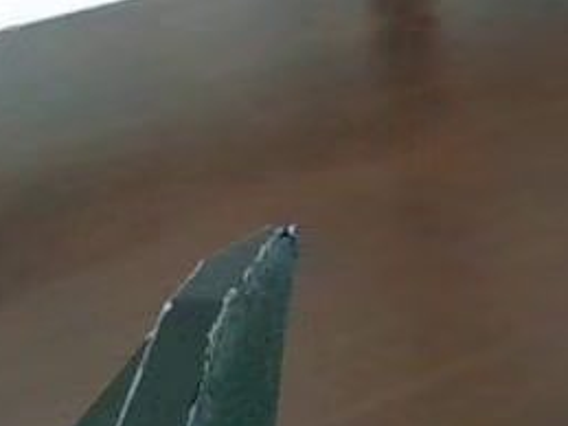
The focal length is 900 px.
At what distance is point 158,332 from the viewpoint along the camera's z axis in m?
0.09

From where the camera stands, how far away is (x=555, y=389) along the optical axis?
284 mm

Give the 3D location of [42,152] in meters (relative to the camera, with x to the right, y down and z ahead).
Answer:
(-0.124, -0.033, 0.499)

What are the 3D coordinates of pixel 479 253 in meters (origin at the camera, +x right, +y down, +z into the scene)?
(0.076, 0.016, 0.346)

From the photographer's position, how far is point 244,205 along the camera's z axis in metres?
0.41

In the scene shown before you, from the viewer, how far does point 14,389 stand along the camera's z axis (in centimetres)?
35.9

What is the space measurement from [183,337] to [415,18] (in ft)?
1.53

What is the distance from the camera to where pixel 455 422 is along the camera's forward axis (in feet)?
0.94

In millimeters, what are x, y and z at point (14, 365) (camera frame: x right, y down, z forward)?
(-100, 57, 370)

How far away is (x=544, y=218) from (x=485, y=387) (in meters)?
0.09

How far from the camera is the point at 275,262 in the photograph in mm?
102

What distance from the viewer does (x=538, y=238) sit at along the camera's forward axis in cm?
34.4

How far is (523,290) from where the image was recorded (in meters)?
0.32

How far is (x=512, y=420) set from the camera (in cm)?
28.0
